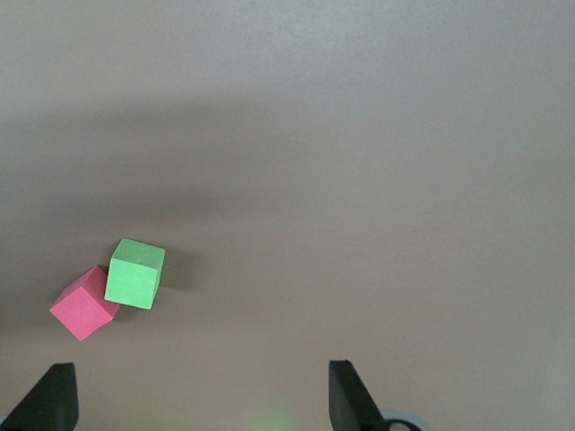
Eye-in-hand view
Q1. Estimate how far the green cube at [136, 263] sits to the left or right of the gripper tips. Report lengths in cm.
A1. 10.2 to the left

Q2. Is the gripper going to be short of the green cube at [136, 263] even after moving 20 cm in the direction it points? (yes/no)
A2. Yes.

